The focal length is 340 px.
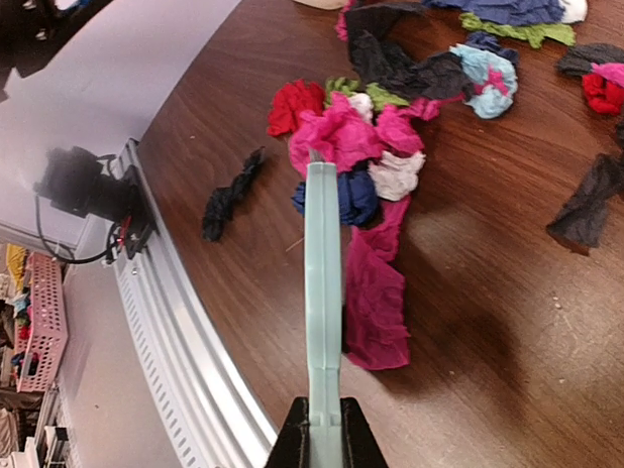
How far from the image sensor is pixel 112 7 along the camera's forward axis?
0.440m

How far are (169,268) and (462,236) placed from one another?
307 millimetres

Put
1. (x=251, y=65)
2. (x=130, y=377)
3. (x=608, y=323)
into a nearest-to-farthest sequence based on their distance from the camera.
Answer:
(x=608, y=323)
(x=130, y=377)
(x=251, y=65)

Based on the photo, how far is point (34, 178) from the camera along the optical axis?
33.5cm

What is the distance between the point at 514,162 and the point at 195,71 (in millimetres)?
522

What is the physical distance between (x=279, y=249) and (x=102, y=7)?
0.704ft

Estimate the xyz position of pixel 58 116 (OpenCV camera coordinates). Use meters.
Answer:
(-0.471, -0.216, 0.487)

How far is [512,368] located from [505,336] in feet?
0.058

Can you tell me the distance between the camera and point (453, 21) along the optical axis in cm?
22.9

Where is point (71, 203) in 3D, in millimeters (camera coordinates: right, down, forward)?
(-315, -40, 371)

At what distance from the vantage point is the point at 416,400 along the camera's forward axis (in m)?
0.171

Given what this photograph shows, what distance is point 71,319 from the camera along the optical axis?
55.9 centimetres

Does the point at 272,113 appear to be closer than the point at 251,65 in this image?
Yes

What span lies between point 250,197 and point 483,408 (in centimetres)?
25.1

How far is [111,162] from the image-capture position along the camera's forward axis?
1.963ft

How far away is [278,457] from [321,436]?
14mm

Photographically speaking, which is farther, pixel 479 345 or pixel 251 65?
pixel 251 65

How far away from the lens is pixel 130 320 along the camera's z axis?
1.272 ft

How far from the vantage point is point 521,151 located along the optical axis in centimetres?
17.4

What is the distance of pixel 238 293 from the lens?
0.924ft

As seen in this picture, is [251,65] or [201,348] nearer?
[201,348]

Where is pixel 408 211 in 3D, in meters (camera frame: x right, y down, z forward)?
(0.061, -0.014, 0.211)

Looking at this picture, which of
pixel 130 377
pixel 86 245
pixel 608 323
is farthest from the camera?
pixel 86 245
